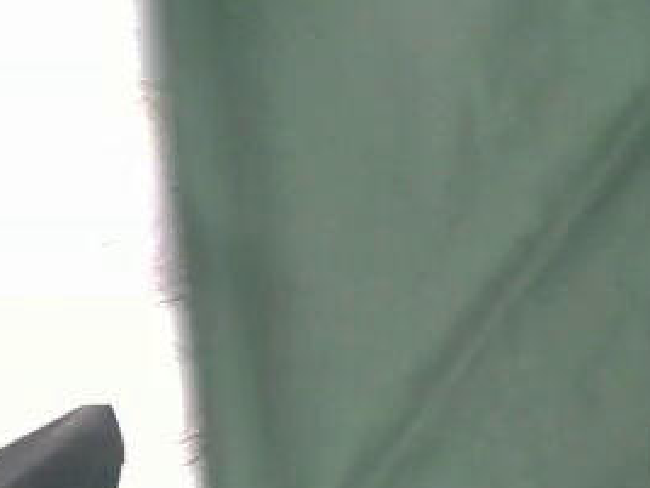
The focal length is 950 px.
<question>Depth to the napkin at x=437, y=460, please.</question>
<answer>10.4 in</answer>
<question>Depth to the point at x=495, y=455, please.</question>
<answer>10.7 in</answer>
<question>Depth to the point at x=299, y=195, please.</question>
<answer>9.5 in</answer>
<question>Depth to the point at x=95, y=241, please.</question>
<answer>8.9 in</answer>
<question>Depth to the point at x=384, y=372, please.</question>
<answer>10.1 in</answer>
